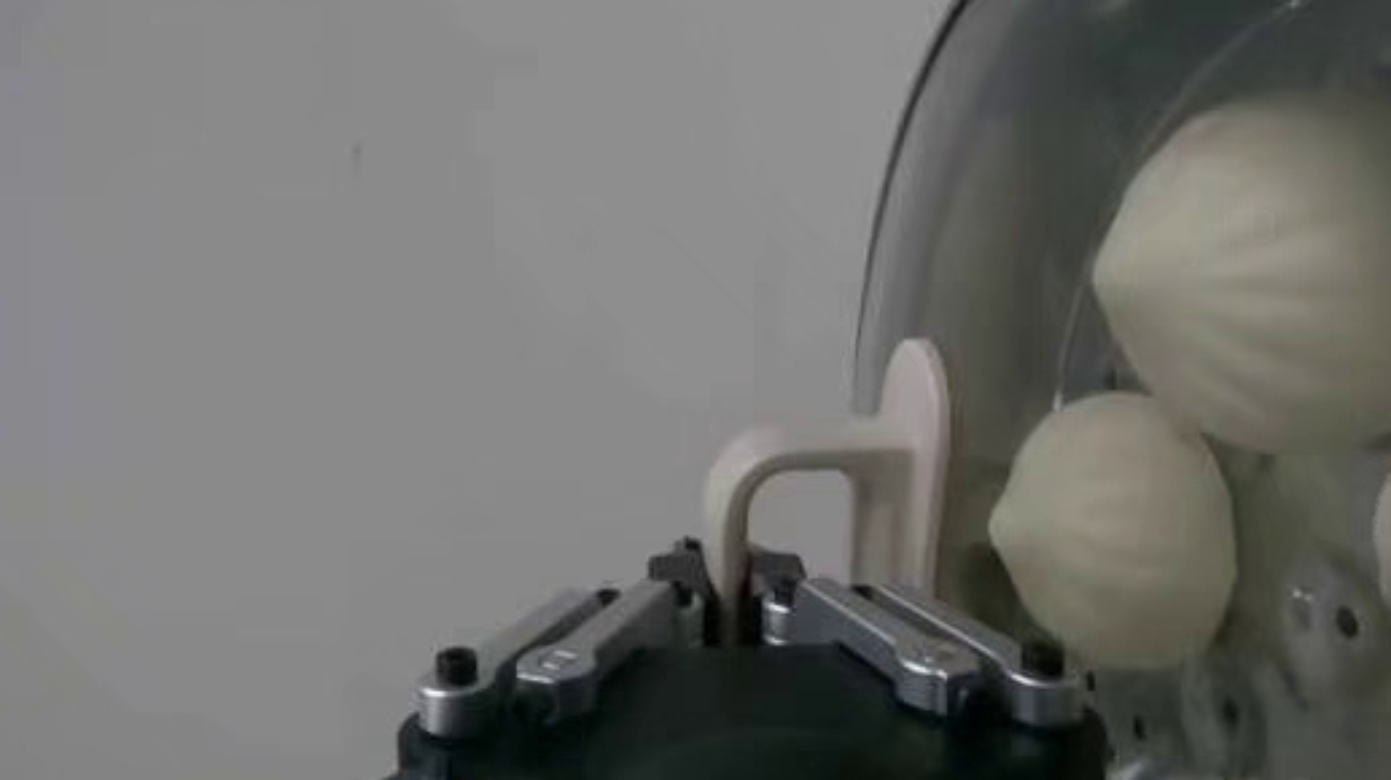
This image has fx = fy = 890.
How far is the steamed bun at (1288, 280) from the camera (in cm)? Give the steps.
Actual size: about 7.3 cm
Opposite edges: (1288, 95), (1288, 450)
Apparent size = 450 - 95 = 355 px
Distance = focal length * actual size / apparent size = 890 * 7.3 / 355 = 18.3 cm
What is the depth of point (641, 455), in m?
0.48
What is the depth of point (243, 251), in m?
0.47
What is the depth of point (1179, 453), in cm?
23.5
